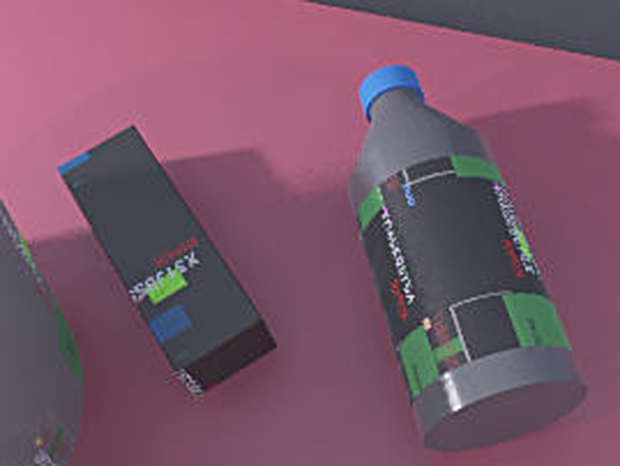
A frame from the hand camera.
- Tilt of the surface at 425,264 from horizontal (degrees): 24 deg
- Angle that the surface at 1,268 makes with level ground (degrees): 82 deg
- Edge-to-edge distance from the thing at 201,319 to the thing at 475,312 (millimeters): 52 millimeters
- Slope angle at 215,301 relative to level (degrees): 0 deg
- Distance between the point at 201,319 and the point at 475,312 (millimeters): 127 millimeters
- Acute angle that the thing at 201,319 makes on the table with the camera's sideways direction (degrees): 59 deg
